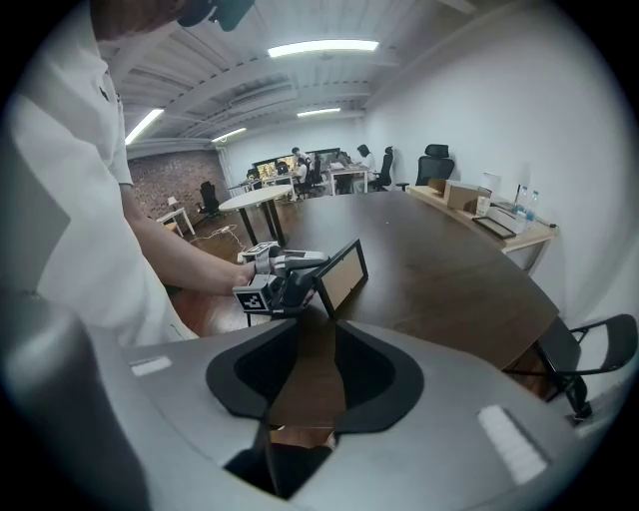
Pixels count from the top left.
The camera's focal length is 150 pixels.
1. Ranking the spot at pixel column 241, row 140 and the spot at pixel column 385, row 211 by distance from the camera, which comes out farther?
The spot at pixel column 241, row 140.
2. Range to the spot at pixel column 244, row 168 in metres?
4.17 meters.
3. Give me the range from the camera to the spot at pixel column 356, row 142. (Unit: metres)
3.88 meters.
4. how far apart the spot at pixel column 300, row 144 and the spot at pixel column 449, row 327
(Unit: metres)
5.07 meters.
